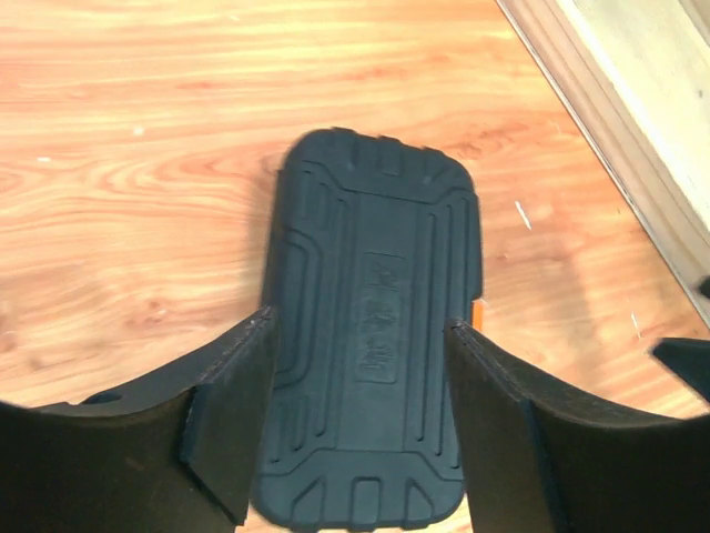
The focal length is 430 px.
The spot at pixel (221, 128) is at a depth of 334mm.
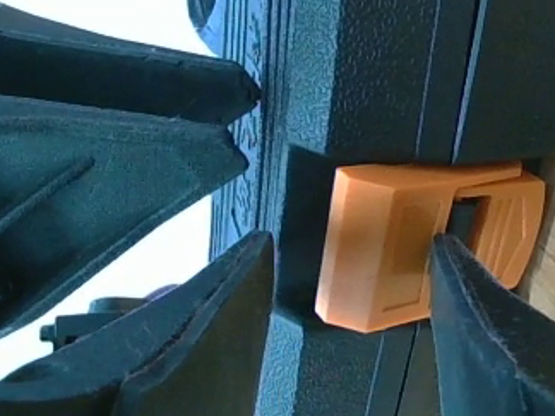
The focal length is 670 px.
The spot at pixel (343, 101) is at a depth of 132mm.
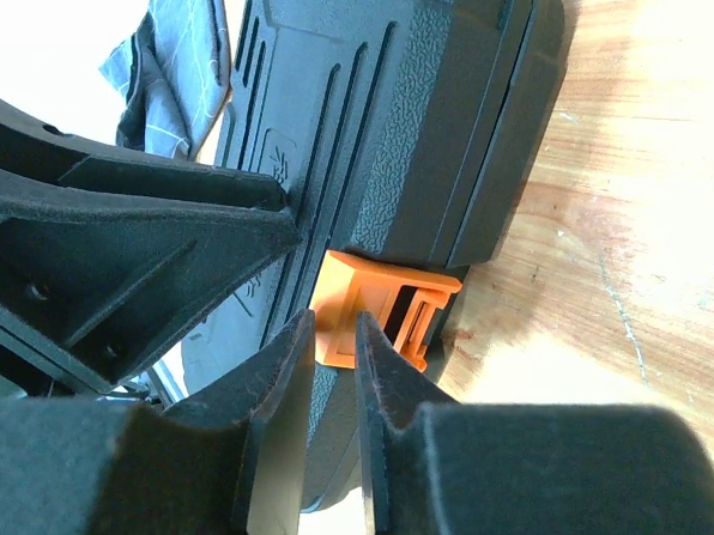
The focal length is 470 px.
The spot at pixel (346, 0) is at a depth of 149mm.
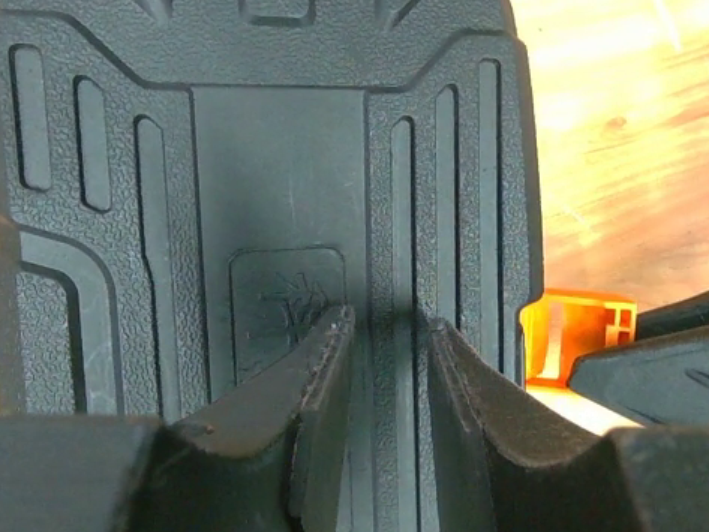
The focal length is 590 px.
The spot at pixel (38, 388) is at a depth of 134mm.
